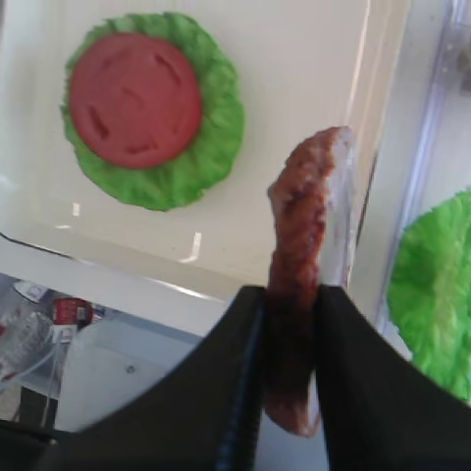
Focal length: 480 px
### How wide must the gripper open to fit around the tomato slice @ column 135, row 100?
about 8.4 centimetres

